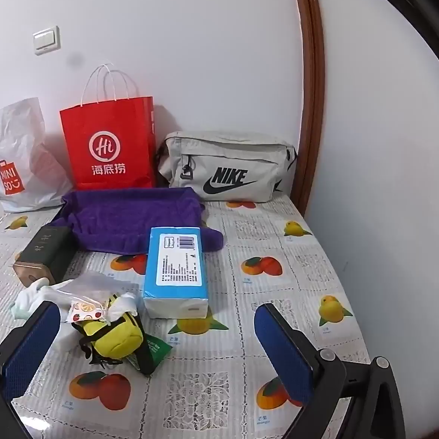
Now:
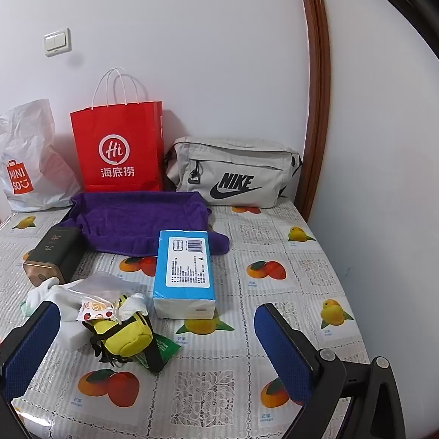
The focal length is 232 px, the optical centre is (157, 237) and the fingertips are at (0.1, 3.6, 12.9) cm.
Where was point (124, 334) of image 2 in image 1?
[113, 335]
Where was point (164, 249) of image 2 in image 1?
[154, 247]
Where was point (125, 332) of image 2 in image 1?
[115, 333]
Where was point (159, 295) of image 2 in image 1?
[149, 295]
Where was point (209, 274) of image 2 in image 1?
[201, 272]
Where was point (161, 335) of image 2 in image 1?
[152, 336]
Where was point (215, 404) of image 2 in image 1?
[209, 406]
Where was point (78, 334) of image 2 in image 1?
[68, 336]
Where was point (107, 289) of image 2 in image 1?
[97, 288]
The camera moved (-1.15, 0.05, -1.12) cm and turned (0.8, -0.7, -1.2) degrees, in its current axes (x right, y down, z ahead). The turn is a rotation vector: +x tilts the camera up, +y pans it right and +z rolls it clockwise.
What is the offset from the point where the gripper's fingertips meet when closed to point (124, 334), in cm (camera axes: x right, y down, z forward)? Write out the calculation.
In image 1: (113, 335)
Lens distortion: too large to triangulate
Depth ~ 27.0 cm
Right of the camera ~ -4.1 cm
Down from the camera ~ 12.1 cm
Offset = (right, down, depth) - fingertips = (-4.1, 12.1, 27.0) - (0.1, 3.6, 12.9) = (-4.2, 8.5, 14.1) cm
Between the fingers? no
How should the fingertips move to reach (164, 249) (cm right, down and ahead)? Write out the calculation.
In image 1: (154, 247)
Lens distortion: small
Without the rotation = (154, 247) rotated by (-0.8, 0.7, 1.2) degrees = (157, 250)
Shift in x = 157 - 164 = -7 px, too small to triangulate
Depth ~ 38.6 cm
Right of the camera = (x - centre x) * depth / focal length = (164 - 157) * 38.6 / 232 = 1.2 cm
Down from the camera = (y - centre y) * depth / focal length = (249 - 237) * 38.6 / 232 = 2.0 cm
Offset = (right, down, depth) - fingertips = (1.2, 2.0, 38.6) - (0.1, 3.6, 12.9) = (1.1, -1.6, 25.7) cm
Between the fingers? no
